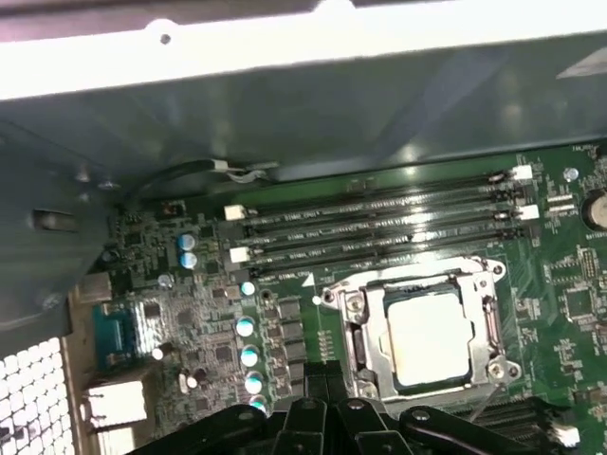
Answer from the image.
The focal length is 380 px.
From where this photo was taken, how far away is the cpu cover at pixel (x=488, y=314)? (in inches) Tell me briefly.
In camera coordinates, the cpu cover at pixel (x=488, y=314) has a depth of 7.8 inches.
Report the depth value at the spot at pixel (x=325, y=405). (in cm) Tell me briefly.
The distance between the lens and the spot at pixel (x=325, y=405) is 10.9 centimeters.
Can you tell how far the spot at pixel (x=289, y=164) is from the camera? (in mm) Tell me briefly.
The camera sees the spot at pixel (x=289, y=164) at a depth of 179 millimeters.
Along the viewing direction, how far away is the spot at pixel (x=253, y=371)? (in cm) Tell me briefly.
Looking through the camera, the spot at pixel (x=253, y=371) is about 19.3 centimeters away.
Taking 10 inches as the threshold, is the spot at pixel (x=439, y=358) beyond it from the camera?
no
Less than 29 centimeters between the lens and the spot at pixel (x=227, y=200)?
yes
